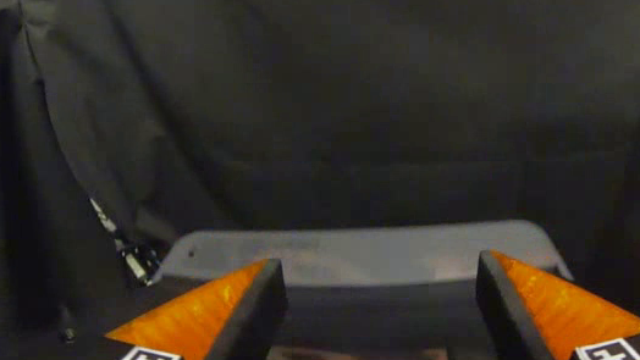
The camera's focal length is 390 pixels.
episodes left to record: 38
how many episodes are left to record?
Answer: 38 episodes
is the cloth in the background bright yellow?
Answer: no, it's black or very dark grey
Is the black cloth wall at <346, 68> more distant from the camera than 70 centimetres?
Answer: nope
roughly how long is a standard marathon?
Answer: about 42.2 km
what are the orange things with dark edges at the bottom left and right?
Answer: gripper fingers
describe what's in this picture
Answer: Two gripper fingers reach in from the bottom corners toward a dark object with a rounded grey top, with dark fabric hanging behind it.
